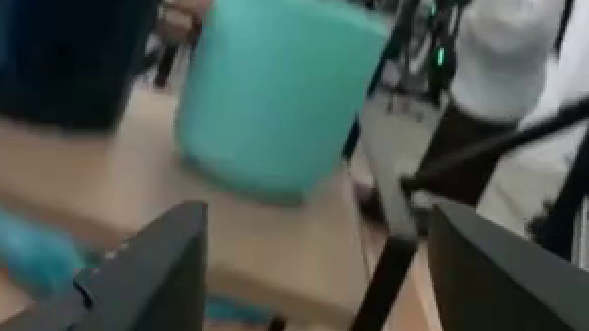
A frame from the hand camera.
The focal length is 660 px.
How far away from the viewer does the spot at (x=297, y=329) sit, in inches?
20.1in
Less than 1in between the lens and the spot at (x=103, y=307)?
nope
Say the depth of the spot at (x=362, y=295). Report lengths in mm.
253mm
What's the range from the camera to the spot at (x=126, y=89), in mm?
314mm
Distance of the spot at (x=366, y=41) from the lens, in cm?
28.9cm
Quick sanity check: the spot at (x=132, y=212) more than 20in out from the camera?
nope
